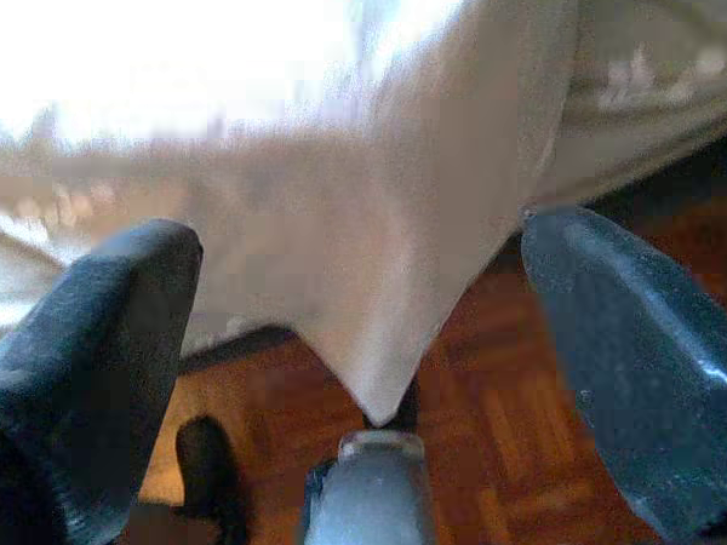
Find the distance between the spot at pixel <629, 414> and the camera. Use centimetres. 7.0
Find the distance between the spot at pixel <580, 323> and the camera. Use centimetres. 8.1
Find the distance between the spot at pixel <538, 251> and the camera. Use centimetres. 9.4
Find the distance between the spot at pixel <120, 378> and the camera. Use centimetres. 6.4
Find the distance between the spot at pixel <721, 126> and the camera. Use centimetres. 26.0
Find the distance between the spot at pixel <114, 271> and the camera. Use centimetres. 6.8
